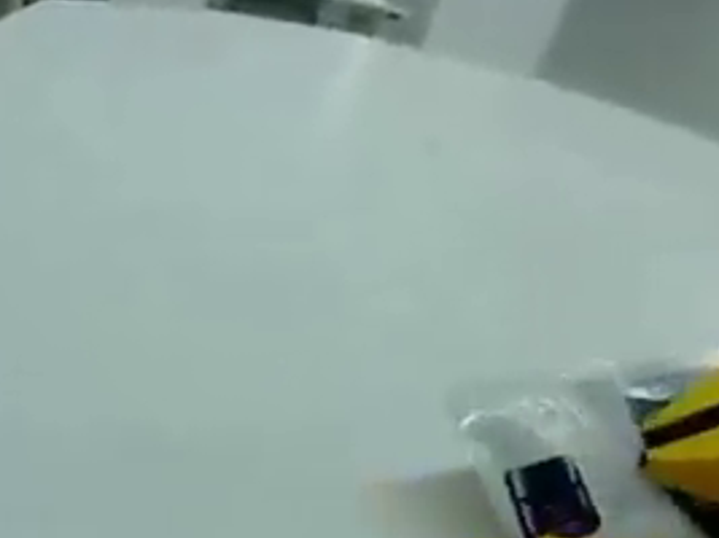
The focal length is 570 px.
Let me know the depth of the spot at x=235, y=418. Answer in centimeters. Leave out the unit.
13.6
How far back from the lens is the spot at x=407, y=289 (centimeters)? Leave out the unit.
20.9
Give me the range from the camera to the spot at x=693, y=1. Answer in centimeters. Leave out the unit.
237.2
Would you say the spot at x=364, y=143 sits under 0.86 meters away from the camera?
Yep
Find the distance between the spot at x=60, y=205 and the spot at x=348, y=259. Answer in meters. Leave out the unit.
0.117
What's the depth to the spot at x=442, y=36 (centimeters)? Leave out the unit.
256.5
